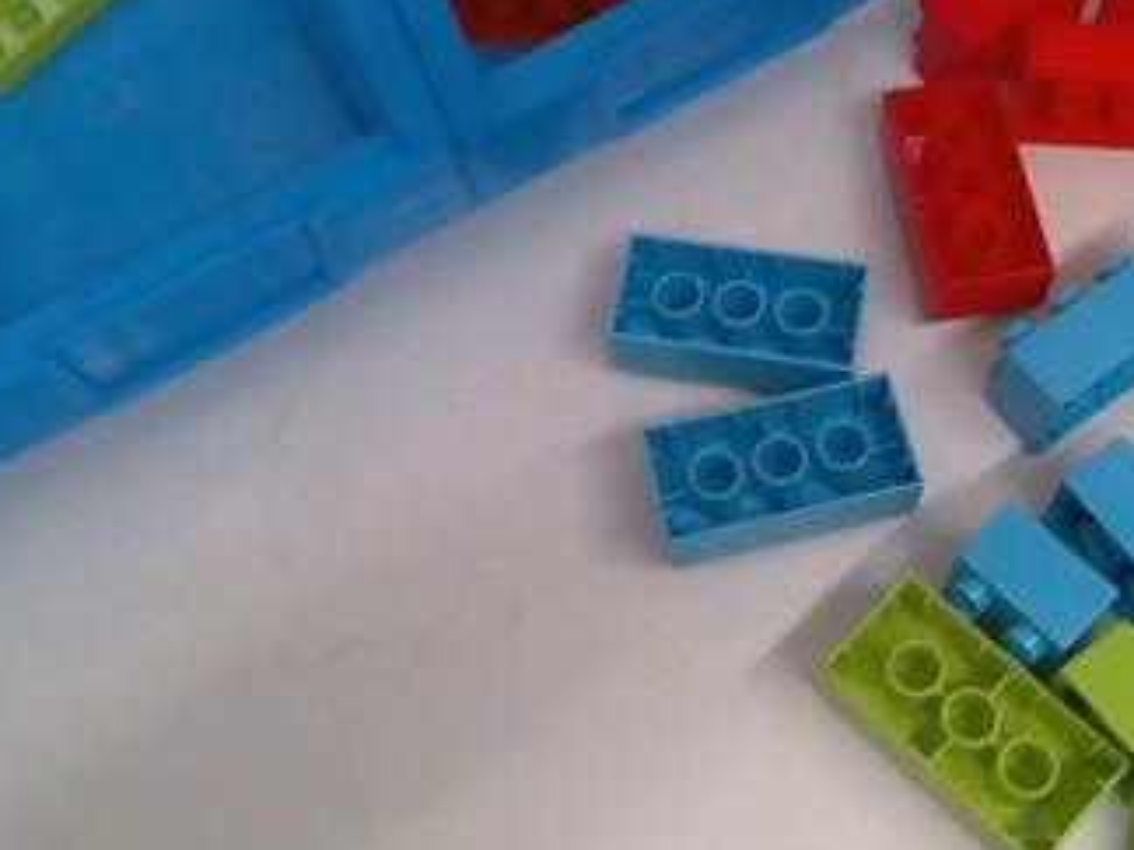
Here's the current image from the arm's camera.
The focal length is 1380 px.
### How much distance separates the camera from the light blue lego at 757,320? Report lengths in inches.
13.9 inches, roughly.

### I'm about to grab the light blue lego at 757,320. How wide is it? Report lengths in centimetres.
I'd estimate 3.7 centimetres.

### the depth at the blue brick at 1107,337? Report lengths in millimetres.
Estimated at 334 millimetres.

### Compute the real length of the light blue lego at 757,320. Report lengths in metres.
0.064 metres, roughly.

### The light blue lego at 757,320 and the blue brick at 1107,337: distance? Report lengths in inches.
I'd say 3.4 inches.

